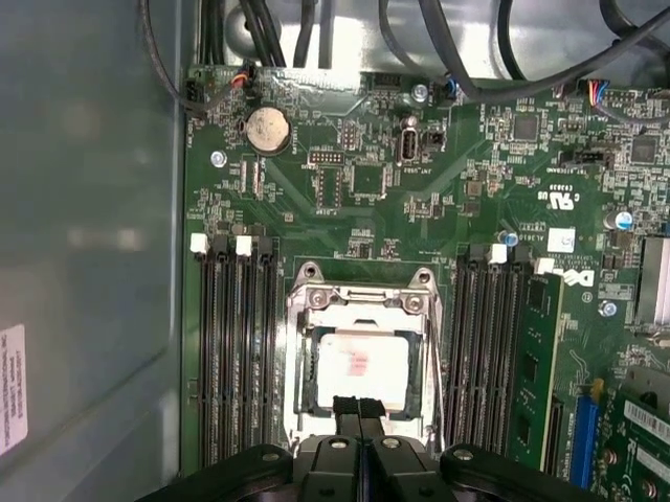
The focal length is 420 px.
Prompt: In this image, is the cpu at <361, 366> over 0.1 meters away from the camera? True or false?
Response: True

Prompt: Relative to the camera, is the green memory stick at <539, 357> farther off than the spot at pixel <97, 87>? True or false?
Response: True

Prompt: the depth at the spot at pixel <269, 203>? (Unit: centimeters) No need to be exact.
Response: Roughly 21 centimeters

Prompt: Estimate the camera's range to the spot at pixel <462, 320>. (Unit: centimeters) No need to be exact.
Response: Roughly 21 centimeters

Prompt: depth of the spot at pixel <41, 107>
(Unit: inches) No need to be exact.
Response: Roughly 4 inches

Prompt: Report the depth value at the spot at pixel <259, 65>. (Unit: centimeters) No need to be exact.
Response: Roughly 21 centimeters

